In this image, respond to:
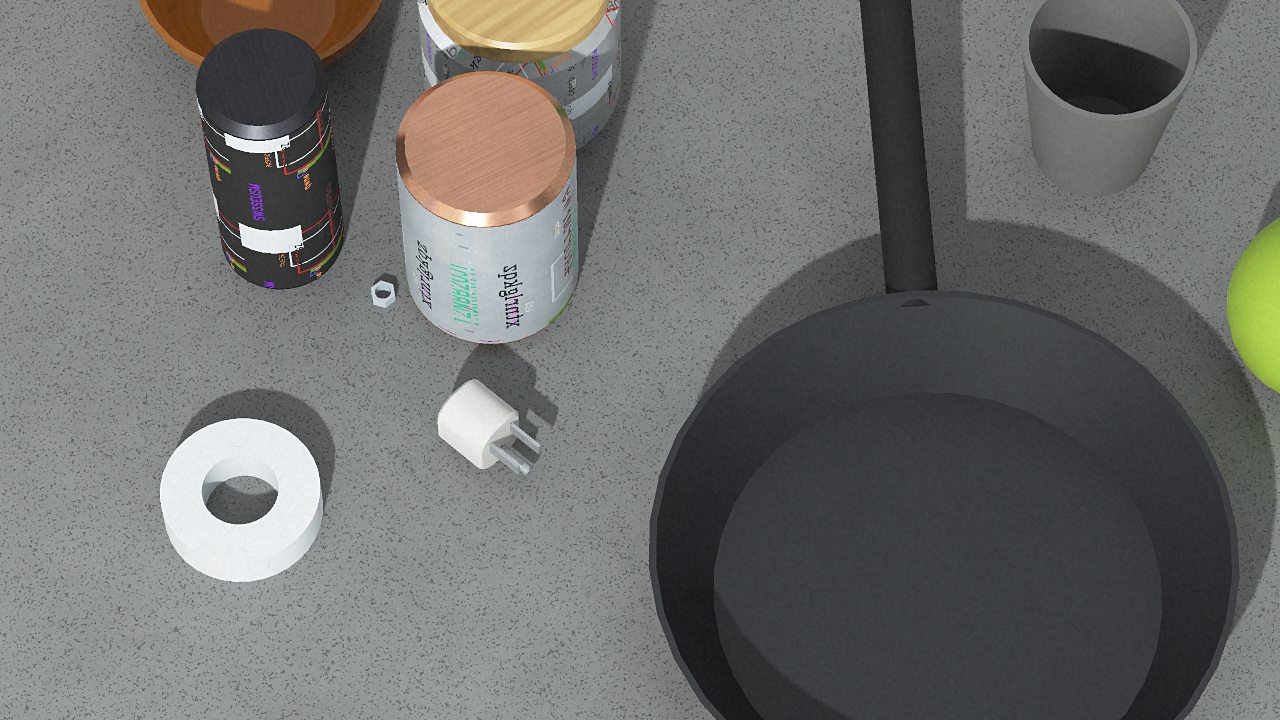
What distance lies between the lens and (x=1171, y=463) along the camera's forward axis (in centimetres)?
184.1

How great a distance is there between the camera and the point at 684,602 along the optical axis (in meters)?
1.813

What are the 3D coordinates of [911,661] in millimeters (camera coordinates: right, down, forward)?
(112, 124, 1827)

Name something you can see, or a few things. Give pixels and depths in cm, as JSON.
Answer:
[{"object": "plug", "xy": [483, 428], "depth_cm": 184.7}]

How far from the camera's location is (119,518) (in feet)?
6.106

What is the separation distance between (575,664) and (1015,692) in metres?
0.181

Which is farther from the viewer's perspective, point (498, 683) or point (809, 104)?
point (809, 104)

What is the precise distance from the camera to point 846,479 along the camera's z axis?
186.6cm

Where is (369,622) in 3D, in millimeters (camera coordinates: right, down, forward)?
(-112, 109, 1839)

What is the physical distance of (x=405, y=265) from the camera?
189.8 cm

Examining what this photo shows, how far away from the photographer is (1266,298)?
1.837 metres

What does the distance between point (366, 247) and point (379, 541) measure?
0.141 metres

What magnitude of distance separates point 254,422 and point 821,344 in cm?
23.9

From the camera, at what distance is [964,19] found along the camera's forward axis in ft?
6.485

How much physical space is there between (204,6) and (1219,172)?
45.4 centimetres

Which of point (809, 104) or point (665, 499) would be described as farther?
point (809, 104)

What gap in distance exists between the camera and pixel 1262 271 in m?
1.841
